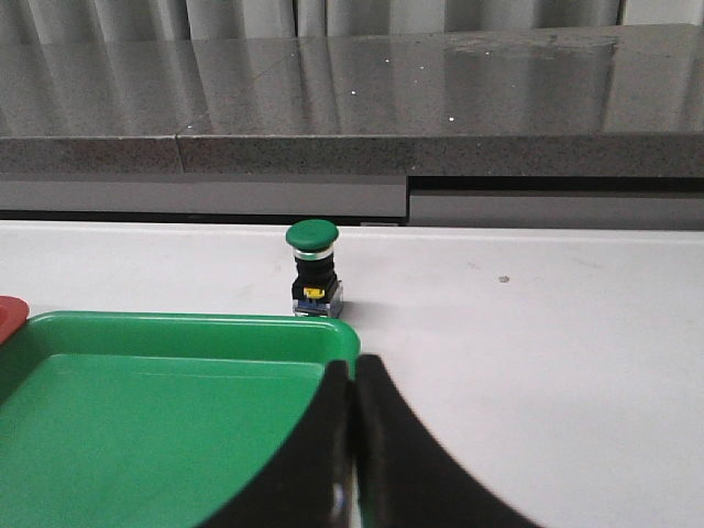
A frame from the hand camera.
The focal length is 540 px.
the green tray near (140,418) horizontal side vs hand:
left
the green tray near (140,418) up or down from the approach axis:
down
